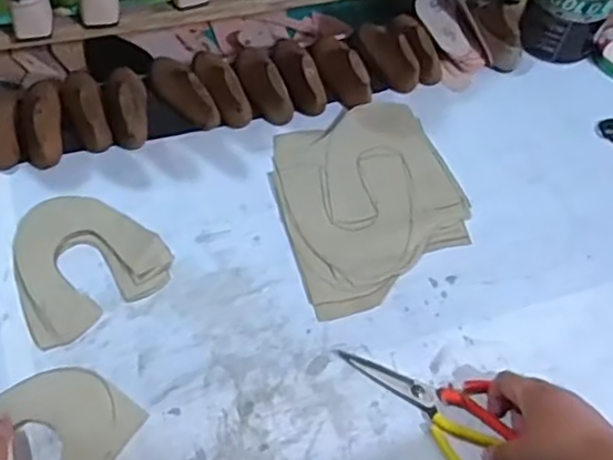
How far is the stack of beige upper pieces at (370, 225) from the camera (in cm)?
84.1
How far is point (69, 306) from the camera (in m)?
0.790
